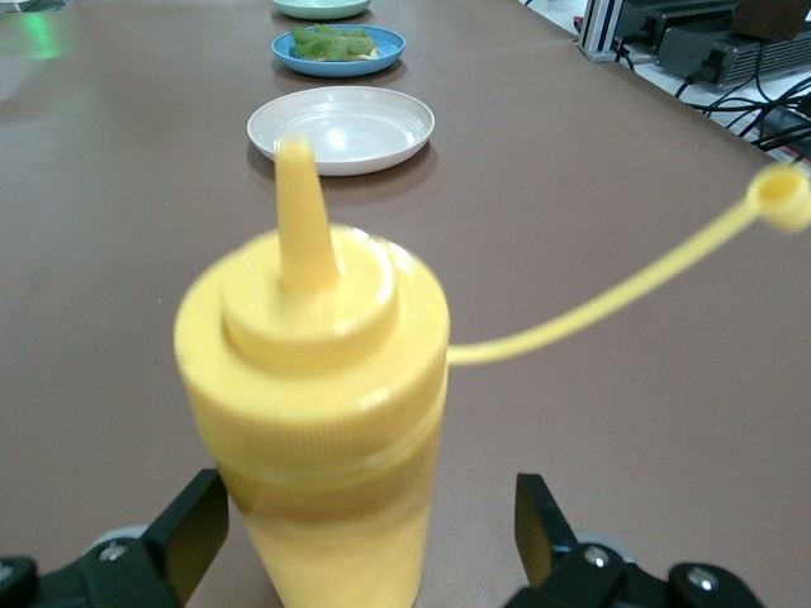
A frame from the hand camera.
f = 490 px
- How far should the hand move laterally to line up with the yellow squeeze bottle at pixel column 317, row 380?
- Something like 0.7 centimetres to the left.
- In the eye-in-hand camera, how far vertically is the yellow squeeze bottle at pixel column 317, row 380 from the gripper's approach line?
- Move 5.4 centimetres up.
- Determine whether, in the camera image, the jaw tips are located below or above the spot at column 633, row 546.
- The jaw tips appear above the spot at column 633, row 546 in the camera image.
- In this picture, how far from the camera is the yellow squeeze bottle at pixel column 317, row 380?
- The yellow squeeze bottle at pixel column 317, row 380 sits about 9.2 centimetres away.
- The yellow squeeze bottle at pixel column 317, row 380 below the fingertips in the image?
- No.
